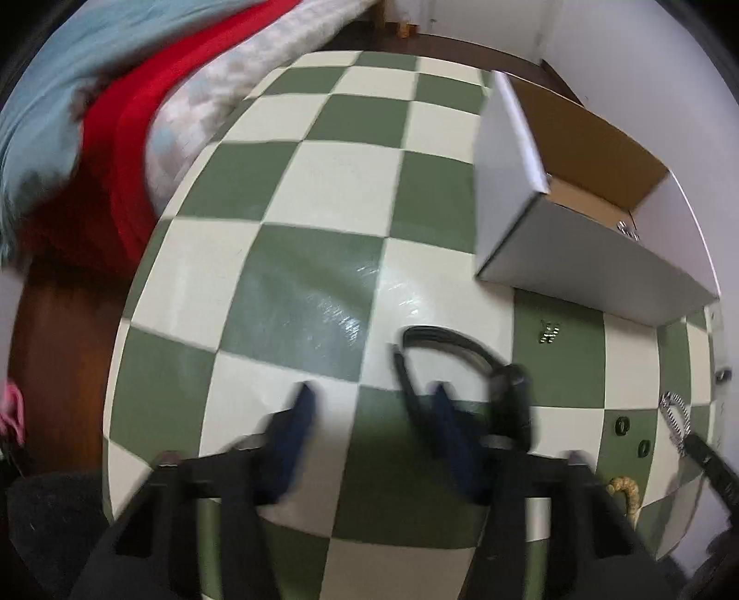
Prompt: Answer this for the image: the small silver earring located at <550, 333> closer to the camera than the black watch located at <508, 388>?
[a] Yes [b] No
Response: [b] No

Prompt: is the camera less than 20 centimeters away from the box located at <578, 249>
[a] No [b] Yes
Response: [b] Yes

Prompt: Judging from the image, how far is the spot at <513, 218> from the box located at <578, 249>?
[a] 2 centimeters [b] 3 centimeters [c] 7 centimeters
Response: [b] 3 centimeters

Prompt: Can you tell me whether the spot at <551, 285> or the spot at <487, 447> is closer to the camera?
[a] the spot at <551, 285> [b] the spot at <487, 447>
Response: [b] the spot at <487, 447>

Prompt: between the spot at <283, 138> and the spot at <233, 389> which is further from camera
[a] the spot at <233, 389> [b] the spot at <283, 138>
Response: [b] the spot at <283, 138>

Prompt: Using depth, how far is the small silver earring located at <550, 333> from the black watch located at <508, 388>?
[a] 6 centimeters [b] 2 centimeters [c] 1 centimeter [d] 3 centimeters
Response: [a] 6 centimeters

